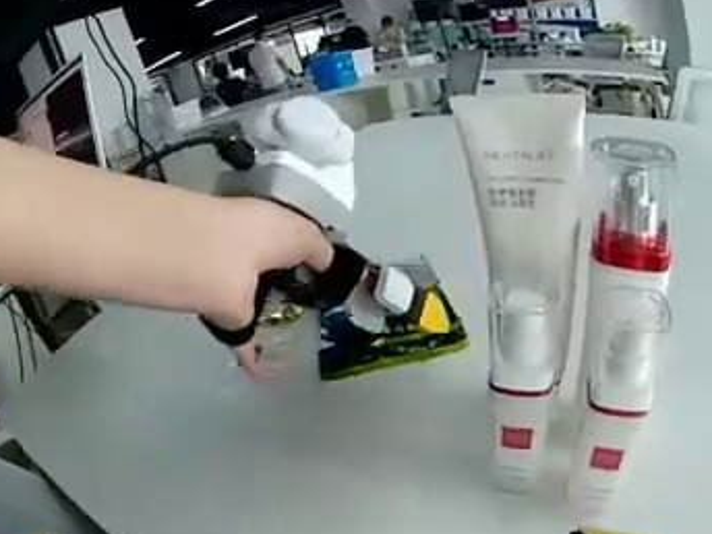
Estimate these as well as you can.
### Could you figure out which of the point at column 607, row 160 and the point at column 516, row 19 is farther away?
The point at column 516, row 19

### Could you figure out which of the point at column 328, row 46 and the point at column 288, row 325 is farther away?
The point at column 328, row 46

### Could you figure out which of the point at column 406, row 32 and the point at column 648, row 512 is farther away?
The point at column 406, row 32

